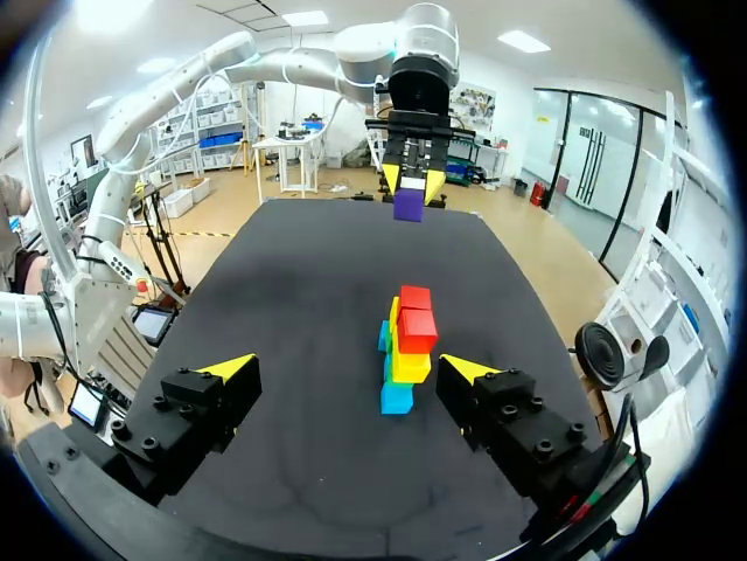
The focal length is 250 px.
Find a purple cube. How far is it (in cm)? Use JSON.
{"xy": [409, 199], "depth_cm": 24.5}
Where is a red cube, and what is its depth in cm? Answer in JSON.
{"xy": [416, 326], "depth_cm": 20.7}
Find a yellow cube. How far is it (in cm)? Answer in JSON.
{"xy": [411, 368], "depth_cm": 20.8}
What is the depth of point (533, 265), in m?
1.92
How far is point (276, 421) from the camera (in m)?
0.23
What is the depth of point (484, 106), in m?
3.36
